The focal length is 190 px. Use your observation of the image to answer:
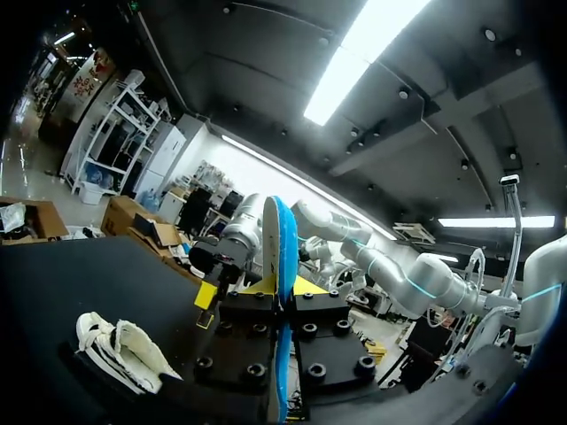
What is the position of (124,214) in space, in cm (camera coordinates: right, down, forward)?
(-144.1, 6.3, 121.8)

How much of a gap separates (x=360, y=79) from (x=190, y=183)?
461.3cm

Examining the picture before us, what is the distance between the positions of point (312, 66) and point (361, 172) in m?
2.992

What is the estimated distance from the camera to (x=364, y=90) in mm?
2172

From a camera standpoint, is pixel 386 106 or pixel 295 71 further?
pixel 295 71

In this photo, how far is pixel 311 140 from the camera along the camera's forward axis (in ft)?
13.848

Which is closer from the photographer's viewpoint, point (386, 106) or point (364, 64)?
point (364, 64)

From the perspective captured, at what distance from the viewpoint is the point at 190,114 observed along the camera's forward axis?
414.8 centimetres

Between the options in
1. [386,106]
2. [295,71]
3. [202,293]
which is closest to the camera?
[202,293]

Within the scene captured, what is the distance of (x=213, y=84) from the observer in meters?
3.546

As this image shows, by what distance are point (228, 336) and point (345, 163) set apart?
13.421ft

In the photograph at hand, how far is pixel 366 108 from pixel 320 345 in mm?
3212

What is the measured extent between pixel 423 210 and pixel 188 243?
538.5cm

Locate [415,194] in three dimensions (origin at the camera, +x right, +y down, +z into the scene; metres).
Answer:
(3.201, -0.331, 3.822)

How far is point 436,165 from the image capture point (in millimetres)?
2571

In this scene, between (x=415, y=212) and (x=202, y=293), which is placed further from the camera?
(x=415, y=212)

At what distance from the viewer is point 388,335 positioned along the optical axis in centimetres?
318.0

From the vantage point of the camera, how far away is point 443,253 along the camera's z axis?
168.33 inches

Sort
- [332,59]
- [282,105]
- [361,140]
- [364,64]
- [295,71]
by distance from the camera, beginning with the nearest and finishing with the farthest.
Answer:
[364,64], [332,59], [295,71], [361,140], [282,105]

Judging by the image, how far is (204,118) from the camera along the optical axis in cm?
422.7

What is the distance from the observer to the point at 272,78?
9.145 ft

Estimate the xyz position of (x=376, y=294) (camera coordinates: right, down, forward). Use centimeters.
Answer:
(286.4, 271.5, 490.6)

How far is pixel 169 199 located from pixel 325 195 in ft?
13.042
